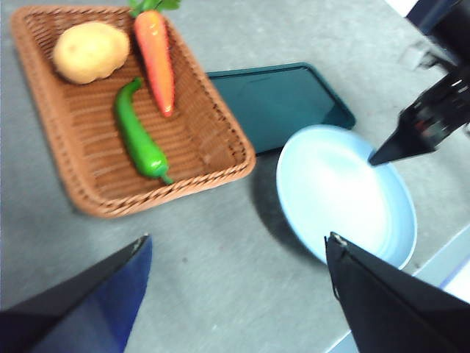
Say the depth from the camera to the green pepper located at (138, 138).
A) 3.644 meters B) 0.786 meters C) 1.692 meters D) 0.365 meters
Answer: D
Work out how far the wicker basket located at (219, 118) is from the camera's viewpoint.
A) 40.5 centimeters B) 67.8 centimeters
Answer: A
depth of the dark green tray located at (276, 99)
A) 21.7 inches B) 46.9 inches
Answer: A
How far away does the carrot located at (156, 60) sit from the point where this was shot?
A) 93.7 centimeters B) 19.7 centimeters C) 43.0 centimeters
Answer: C
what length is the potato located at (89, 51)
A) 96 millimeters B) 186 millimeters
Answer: A
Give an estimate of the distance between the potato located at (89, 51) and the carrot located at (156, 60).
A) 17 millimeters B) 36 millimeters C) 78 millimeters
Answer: C
